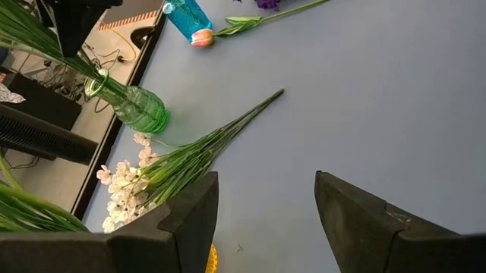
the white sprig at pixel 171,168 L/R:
left
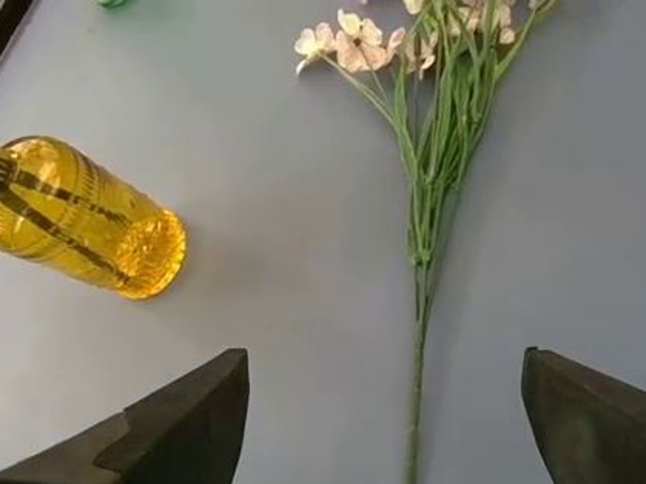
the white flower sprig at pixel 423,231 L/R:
right
